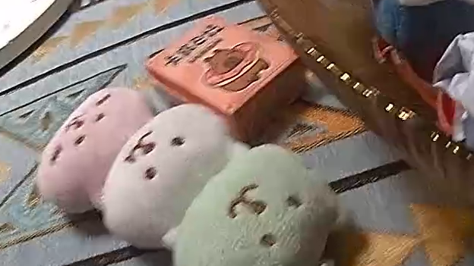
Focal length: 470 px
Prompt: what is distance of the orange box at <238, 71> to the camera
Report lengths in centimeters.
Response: About 17.0 cm

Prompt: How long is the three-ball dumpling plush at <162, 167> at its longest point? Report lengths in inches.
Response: About 2.0 in

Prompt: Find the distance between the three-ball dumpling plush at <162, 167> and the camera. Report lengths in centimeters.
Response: About 13.8 cm

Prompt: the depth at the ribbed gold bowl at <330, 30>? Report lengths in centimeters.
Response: About 15.5 cm

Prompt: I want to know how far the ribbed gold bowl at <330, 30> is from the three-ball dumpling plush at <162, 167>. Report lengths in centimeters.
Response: About 7.7 cm

